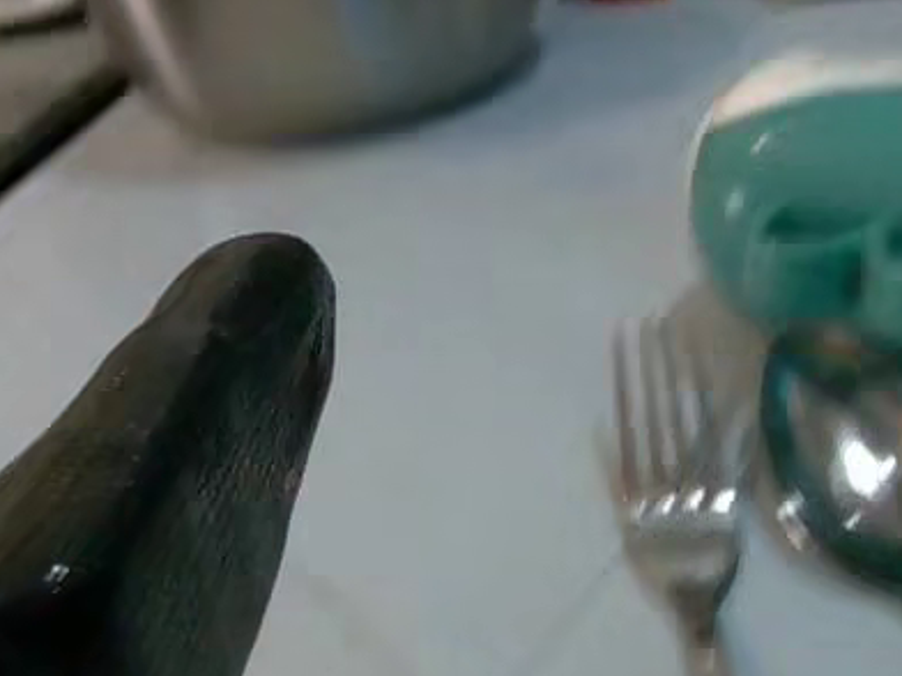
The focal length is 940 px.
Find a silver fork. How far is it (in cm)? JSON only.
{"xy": [675, 484], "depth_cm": 22.2}
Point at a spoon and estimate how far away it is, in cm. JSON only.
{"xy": [870, 486], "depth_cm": 19.0}
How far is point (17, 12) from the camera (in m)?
0.75
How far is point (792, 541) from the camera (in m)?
0.20
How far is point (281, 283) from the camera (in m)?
0.09
